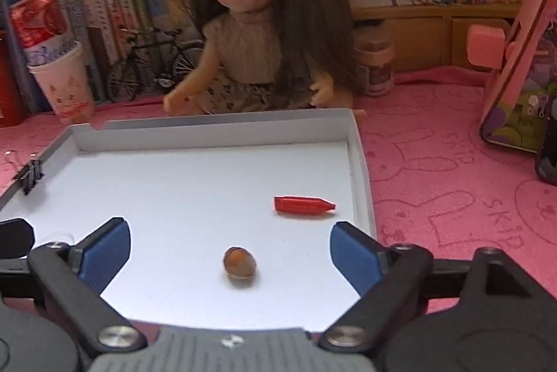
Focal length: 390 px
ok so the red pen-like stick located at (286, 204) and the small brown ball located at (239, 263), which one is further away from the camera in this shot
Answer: The red pen-like stick
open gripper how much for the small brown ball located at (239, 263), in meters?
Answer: 0.02 m
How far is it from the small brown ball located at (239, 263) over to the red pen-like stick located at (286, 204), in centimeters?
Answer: 7 cm
